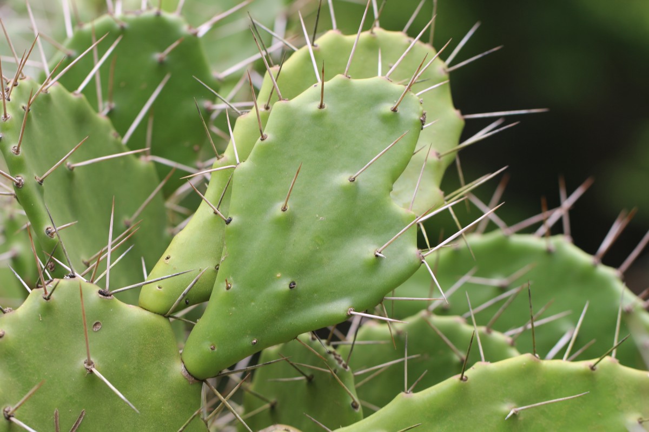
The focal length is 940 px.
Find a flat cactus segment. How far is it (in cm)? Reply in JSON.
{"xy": [312, 223], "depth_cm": 46.2}
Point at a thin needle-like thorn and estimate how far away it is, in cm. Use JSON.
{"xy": [109, 249], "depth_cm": 47.6}
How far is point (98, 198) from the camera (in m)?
0.54
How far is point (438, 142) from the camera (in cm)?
55.0
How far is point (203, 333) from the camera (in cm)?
46.3
